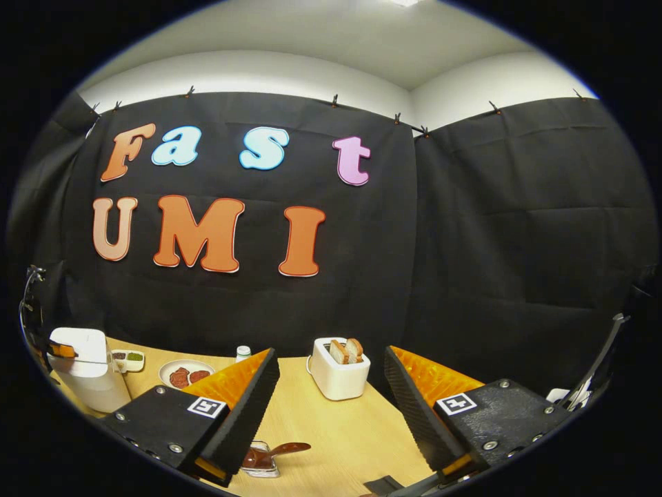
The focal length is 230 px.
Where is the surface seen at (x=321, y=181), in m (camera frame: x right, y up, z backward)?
(-0.039, 0.325, -0.917)

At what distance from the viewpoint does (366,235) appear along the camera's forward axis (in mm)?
993

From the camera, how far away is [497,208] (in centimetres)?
67.3

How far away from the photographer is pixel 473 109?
1.052 meters

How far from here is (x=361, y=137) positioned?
0.982 m

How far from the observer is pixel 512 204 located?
60.9 cm

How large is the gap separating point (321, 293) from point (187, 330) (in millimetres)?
623

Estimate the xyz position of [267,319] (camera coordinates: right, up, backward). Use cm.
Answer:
(-26.1, -33.4, -84.9)

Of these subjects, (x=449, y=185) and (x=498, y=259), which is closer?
(x=498, y=259)

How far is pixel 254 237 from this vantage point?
830mm

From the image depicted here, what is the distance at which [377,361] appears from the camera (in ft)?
3.285

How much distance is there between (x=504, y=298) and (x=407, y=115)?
1.877 m

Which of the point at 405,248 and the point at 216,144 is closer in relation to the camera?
the point at 216,144

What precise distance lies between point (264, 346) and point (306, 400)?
0.402m

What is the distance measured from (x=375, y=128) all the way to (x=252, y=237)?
891 millimetres

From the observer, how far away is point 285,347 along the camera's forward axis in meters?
0.874

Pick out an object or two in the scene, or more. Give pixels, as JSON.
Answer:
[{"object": "rice cooker", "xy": [89, 386]}, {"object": "wooden spoon", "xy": [285, 449]}, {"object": "small divided dish", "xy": [128, 359]}]
